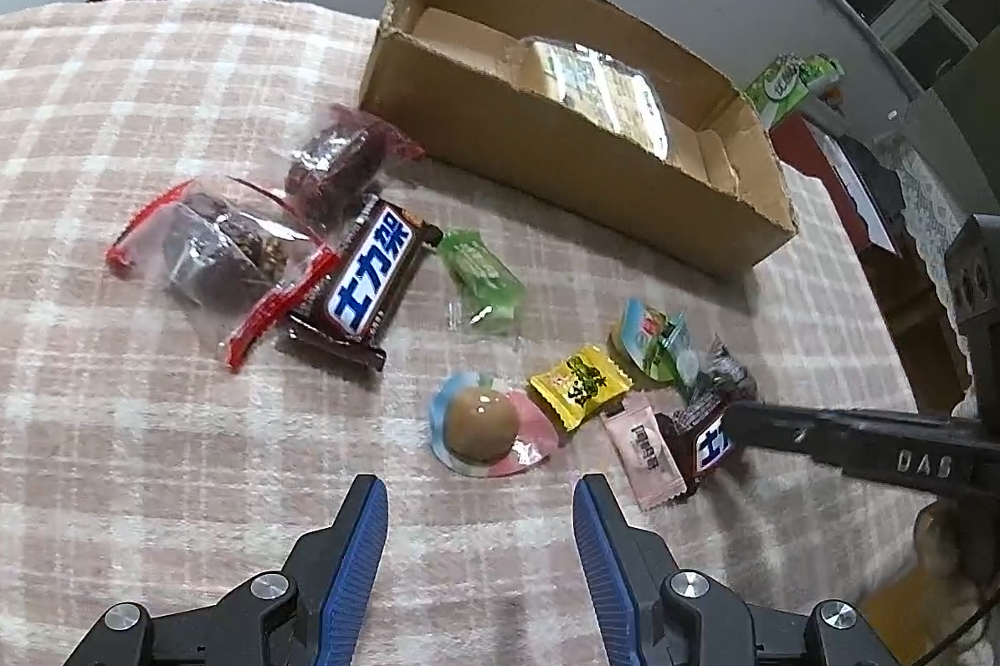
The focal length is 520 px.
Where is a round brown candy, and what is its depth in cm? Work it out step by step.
Position in the image: (481, 427)
Edges: (471, 461), (490, 390)
Apparent span = √((490 - 471)² + (461 - 390)²) = 73 px
Physical span ≈ 2.7 cm
Distance = focal length · physical span / apparent span = 520 · 2.7 / 73 = 19.2 cm
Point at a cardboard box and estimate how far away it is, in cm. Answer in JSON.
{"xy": [448, 75], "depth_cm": 19.5}
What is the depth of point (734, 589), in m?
0.212
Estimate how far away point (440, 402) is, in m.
0.192
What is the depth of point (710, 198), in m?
0.236
